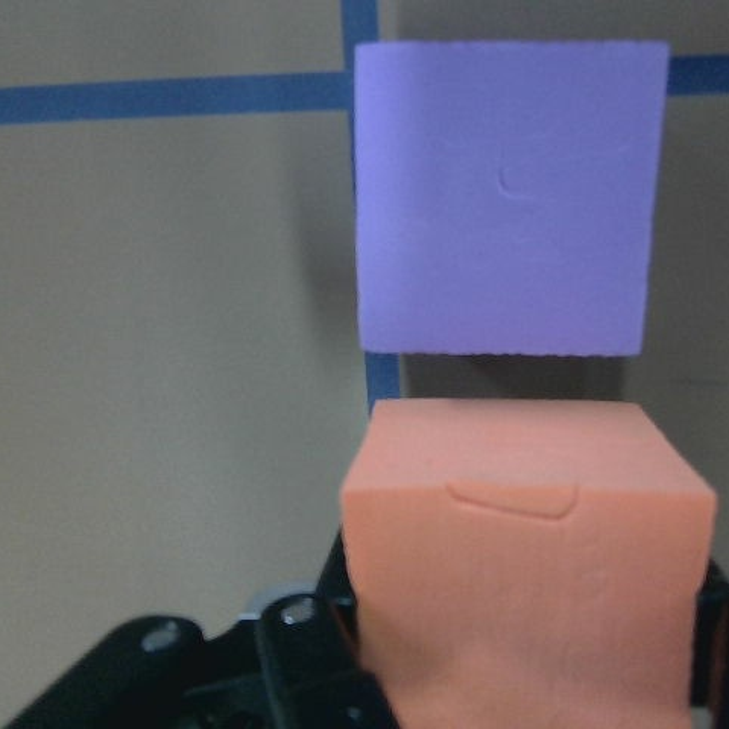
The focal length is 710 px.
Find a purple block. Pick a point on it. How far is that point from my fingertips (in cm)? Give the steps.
Where the fingertips would meet: at (511, 534), depth ≈ 15.9 cm
Purple block: at (506, 155), depth ≈ 13.7 cm
Ahead = object depth − fingertip depth = 13.7 − 15.9 = -2.2 cm
Right of the fingertips ≈ -0.3 cm
Down from the fingertips ≈ -7.8 cm
Straight-line distance = √(ahead² + right² + down²) = √((-2.2)² + (-0.3)² + (-7.8)²) = 8.1 cm
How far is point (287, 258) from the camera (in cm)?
20.6
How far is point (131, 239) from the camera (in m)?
0.206
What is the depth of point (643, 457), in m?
0.132
